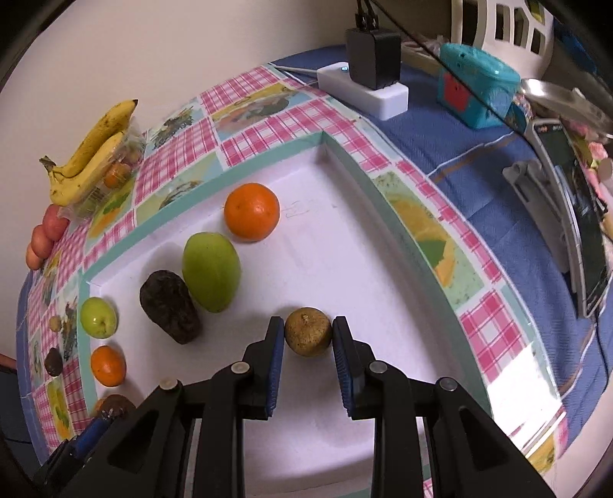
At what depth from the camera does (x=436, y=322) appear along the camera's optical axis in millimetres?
114

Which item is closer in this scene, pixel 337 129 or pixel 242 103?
pixel 337 129

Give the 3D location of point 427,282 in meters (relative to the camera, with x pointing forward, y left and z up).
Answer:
(0.113, -0.065, -0.010)

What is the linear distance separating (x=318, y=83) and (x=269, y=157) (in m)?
0.19

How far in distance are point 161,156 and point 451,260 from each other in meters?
0.35

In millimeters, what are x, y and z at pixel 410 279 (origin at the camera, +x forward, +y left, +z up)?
(130, -63, -9)

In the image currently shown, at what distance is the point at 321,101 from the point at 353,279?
201 mm

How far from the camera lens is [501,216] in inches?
5.41

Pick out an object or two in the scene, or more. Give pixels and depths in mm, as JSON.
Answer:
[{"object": "brown round fruit", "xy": [308, 331], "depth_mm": 110}]

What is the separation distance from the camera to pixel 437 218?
14.9cm

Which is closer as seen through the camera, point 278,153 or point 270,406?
point 270,406

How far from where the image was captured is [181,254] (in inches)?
7.07

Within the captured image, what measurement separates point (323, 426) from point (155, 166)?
332 mm

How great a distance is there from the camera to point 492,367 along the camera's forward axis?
0.10 meters

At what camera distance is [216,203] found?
0.18 meters

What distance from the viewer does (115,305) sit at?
0.582ft

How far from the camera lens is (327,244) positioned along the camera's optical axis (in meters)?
0.15
